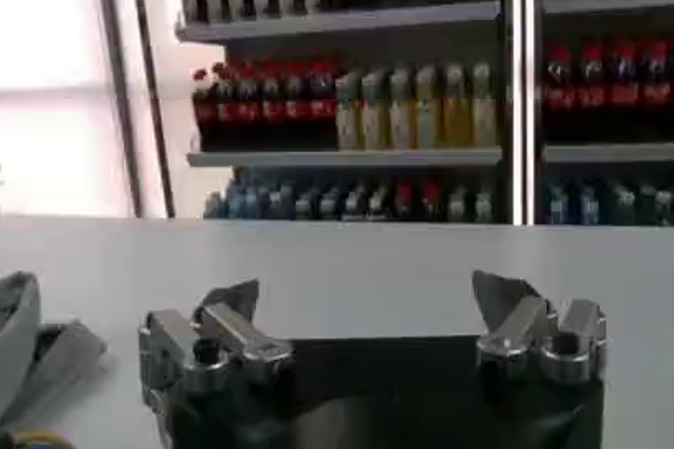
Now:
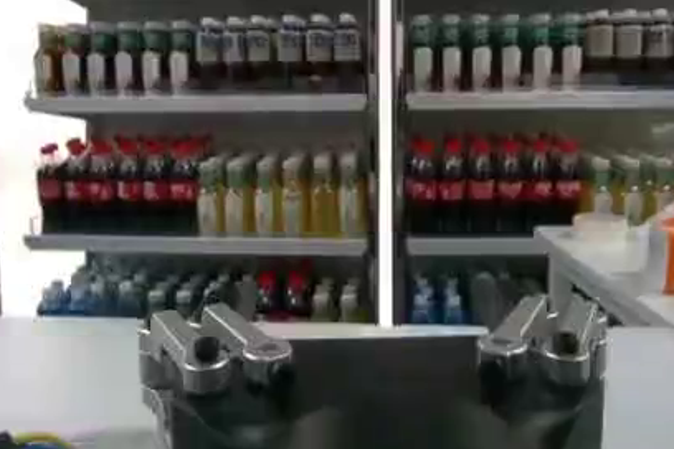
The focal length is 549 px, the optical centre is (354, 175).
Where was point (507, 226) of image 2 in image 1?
[656, 131]
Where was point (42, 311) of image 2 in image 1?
[205, 216]
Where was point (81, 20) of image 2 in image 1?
out of view
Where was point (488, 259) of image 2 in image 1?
[632, 166]
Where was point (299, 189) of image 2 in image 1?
[433, 101]
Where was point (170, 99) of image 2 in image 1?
[304, 21]
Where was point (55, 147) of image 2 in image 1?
[204, 73]
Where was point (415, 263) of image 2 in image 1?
[551, 170]
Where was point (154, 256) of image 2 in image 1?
[298, 170]
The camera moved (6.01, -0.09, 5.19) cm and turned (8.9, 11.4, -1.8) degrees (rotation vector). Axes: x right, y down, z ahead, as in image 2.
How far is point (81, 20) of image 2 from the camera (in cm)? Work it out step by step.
In image 1: out of view, so can't triangulate
Estimated depth ≈ 187.7 cm
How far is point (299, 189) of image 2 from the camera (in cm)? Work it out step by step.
In image 1: (433, 101)
Lens distortion: small
Corrected for the turn = (433, 101) rotated by (-8.9, -11.4, 1.8) degrees = (324, 188)
Parallax in x = 324 − 299 = 25 px
Pixels from centre = 324 − 354 = -30 px
Depth = (focal length × move right − pixels from centre × move ahead) ÷ parallax = (549 × 6.01 − (-30) × 5.19) ÷ 25 = (3299.49 − (-155.7)) ÷ 25 = 3455.19 ÷ 25 = 138.2 cm
